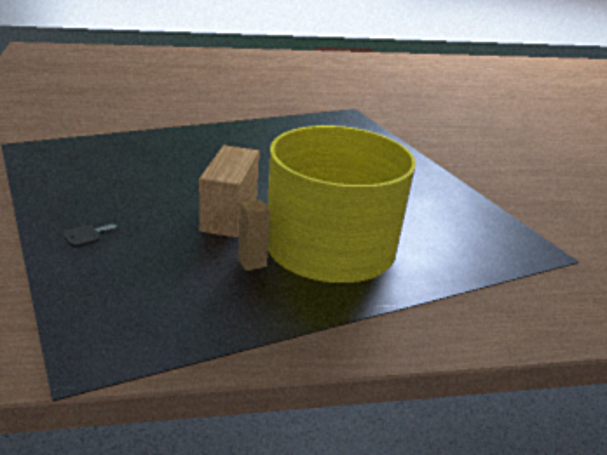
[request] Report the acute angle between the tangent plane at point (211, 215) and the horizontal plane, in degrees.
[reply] 90°
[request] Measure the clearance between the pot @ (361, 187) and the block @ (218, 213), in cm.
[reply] 2.4 cm
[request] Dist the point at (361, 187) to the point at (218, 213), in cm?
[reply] 15.1 cm
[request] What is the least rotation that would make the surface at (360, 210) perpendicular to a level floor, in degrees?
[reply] 0°
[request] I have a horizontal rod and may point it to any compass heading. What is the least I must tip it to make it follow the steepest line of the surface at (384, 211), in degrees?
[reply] 90°
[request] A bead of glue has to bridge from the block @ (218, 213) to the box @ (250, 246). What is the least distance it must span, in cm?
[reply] 3.5 cm
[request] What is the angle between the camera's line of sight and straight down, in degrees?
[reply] 59°
